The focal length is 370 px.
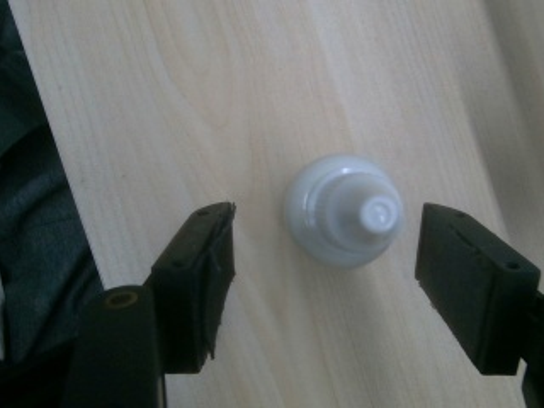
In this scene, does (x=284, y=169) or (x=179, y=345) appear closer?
(x=179, y=345)

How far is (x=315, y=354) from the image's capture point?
14.8 cm

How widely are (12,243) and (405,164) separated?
22.2cm

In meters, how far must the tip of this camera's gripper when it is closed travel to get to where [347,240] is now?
0.02

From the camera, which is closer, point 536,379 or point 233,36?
point 536,379

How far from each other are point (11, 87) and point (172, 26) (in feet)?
0.39

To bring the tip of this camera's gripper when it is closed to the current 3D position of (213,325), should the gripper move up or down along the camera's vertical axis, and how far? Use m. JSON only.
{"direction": "down", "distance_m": 0.020}

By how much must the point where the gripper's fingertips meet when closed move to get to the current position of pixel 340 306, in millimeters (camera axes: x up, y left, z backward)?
(-35, -13, -35)

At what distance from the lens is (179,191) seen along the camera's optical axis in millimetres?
148

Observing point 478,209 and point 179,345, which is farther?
point 478,209

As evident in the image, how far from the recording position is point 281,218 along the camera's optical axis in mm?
147

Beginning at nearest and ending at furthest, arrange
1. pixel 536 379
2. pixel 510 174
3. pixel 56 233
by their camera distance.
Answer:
pixel 536 379
pixel 510 174
pixel 56 233

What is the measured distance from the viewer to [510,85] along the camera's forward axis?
14.3cm

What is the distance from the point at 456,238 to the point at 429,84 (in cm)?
8.7

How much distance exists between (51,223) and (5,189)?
1.16 inches

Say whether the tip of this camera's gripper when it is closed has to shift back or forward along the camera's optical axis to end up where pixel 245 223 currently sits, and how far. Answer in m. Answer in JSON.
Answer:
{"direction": "forward", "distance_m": 0.036}

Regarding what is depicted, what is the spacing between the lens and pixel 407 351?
147mm

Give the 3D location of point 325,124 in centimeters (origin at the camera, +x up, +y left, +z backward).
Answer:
(3.1, -2.1, -14.6)

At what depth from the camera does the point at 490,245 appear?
7.4cm

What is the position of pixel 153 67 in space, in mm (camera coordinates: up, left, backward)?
(54, 46, -147)

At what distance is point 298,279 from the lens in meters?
0.15

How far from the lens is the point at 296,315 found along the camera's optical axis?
0.484ft

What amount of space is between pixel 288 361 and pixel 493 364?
0.09 meters

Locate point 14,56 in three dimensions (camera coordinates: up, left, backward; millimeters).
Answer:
(84, 146, -217)

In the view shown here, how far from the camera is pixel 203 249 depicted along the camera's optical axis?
78 millimetres

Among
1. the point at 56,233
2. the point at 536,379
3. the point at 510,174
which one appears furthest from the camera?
the point at 56,233

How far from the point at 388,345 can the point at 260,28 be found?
5.38 inches
